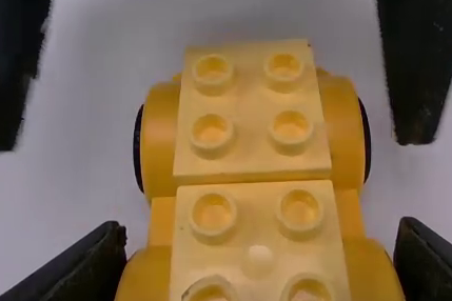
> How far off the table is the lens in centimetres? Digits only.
11.8
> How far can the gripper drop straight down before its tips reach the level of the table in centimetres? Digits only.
2.2
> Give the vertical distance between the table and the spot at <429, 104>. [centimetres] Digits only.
4.4
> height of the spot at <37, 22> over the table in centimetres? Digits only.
4.2
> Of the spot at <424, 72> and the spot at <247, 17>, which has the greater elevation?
spot at <424, 72>
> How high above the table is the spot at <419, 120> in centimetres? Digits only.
4.1
